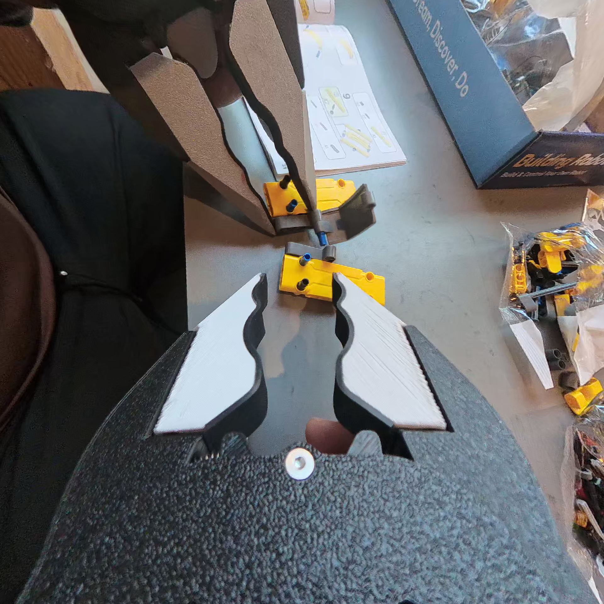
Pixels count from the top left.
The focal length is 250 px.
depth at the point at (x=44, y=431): 186 mm
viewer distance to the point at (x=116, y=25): 107 mm
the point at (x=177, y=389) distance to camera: 71 mm
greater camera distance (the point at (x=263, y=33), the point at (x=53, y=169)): The point at (x=53, y=169)
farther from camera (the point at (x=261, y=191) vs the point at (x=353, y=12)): The point at (x=353, y=12)
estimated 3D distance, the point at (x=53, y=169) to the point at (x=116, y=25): 228 mm
